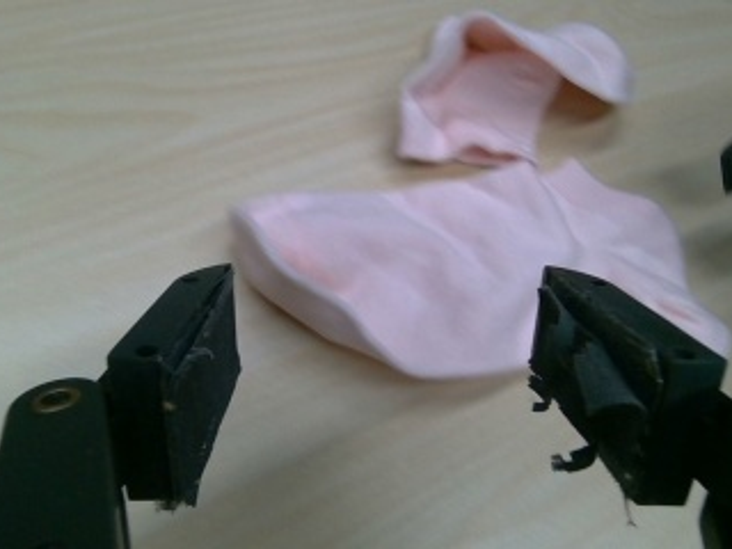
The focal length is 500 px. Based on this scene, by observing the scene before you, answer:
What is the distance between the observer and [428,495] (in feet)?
0.470

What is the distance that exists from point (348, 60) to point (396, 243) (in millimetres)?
109

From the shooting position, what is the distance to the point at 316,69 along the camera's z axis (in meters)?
0.221

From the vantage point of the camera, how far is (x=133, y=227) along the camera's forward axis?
162 mm

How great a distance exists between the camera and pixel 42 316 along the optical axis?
14.0 centimetres

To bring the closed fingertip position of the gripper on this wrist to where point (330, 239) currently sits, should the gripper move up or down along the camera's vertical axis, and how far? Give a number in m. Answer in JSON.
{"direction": "up", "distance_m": 0.019}

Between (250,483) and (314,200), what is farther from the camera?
(314,200)

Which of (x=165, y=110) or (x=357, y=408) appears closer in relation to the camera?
(x=357, y=408)

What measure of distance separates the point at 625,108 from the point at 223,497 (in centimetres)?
26.3

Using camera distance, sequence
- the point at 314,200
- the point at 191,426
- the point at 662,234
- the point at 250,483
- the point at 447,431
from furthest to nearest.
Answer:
the point at 662,234 > the point at 314,200 > the point at 447,431 > the point at 250,483 > the point at 191,426

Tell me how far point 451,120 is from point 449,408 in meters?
0.126

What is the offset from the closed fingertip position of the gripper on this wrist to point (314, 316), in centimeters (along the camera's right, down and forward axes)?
(-2.1, 0.6, 4.2)

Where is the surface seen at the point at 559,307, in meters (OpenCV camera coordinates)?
(0.035, 0.006, 0.093)

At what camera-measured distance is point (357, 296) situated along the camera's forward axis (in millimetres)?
159

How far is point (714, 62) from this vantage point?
0.311 metres

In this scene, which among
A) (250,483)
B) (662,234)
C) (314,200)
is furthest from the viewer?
(662,234)

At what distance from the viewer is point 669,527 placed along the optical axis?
0.157 metres

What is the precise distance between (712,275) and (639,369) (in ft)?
0.593

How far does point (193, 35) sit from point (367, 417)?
178mm

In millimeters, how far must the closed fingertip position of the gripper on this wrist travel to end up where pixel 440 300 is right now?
54

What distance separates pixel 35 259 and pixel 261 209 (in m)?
0.072

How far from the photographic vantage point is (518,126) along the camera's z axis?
23.1cm

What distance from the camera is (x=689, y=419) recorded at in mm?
69

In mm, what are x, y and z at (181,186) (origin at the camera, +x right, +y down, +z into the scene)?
(-66, -31, 174)

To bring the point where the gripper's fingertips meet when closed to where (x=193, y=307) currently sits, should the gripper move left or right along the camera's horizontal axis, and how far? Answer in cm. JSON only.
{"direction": "left", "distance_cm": 3.3}

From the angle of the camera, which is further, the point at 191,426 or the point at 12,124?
the point at 12,124

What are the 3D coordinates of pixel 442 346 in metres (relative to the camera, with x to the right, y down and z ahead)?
(0.024, 0.023, 0.157)
